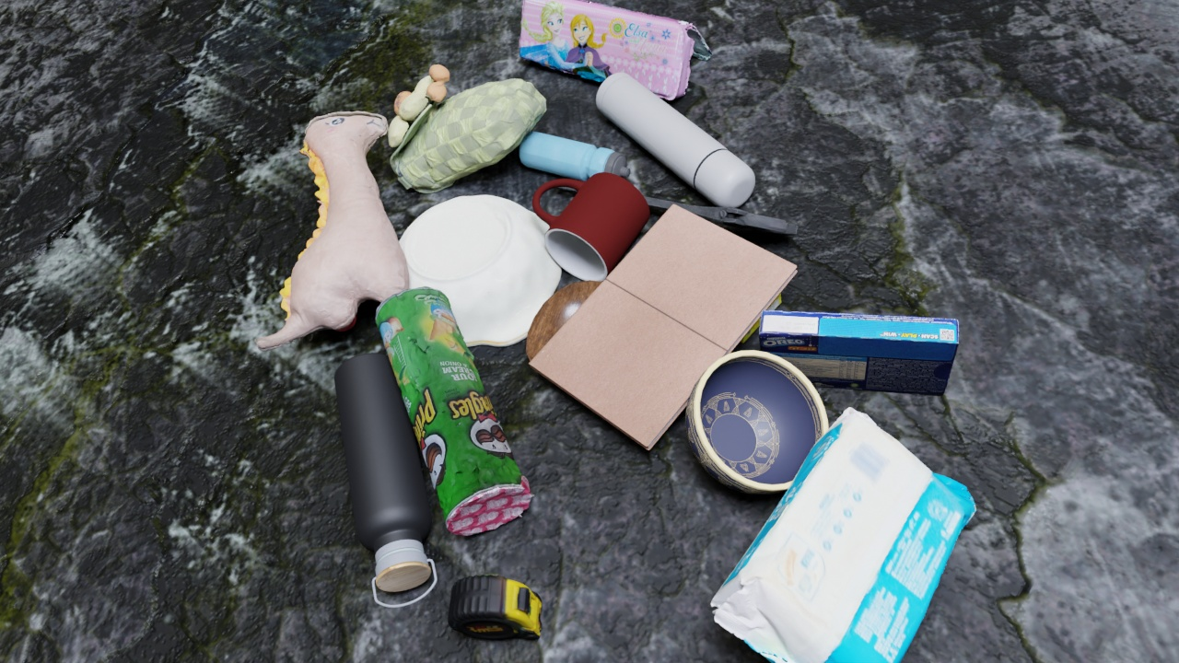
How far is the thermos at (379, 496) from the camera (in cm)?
71.8
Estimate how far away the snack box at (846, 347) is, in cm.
69.1
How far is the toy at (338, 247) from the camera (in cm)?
85.0
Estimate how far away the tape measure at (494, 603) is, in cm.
63.4
